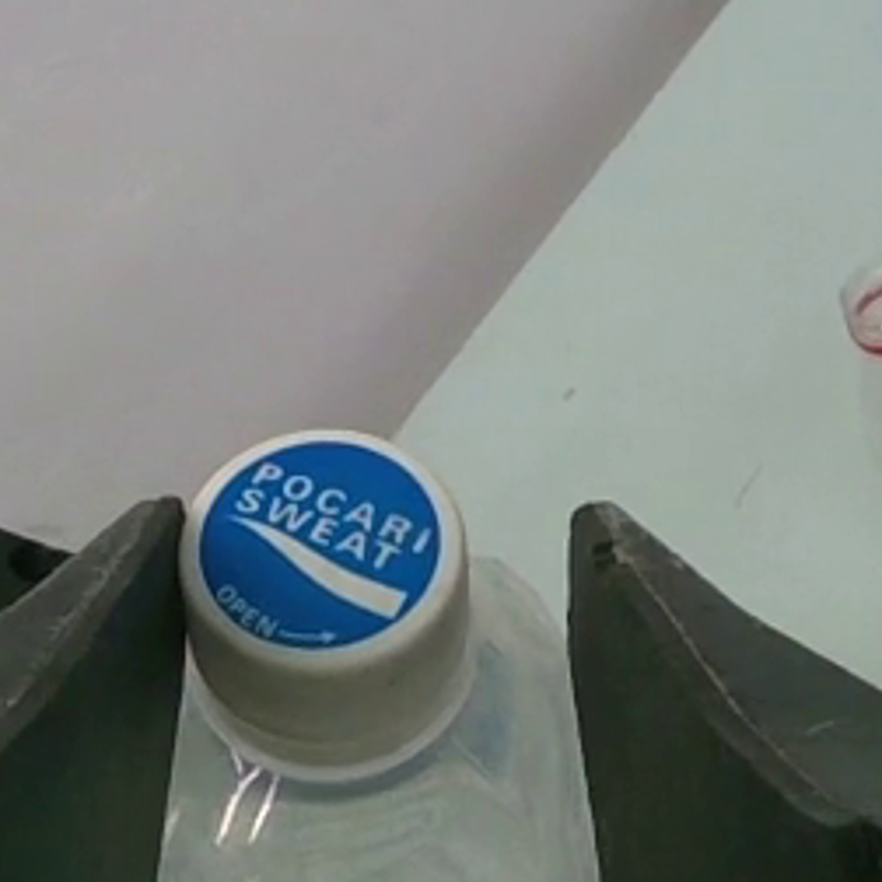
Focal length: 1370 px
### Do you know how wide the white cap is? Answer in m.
Around 0.027 meters, I'd say.

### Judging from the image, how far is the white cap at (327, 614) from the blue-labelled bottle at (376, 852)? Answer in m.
0.045 meters or so.

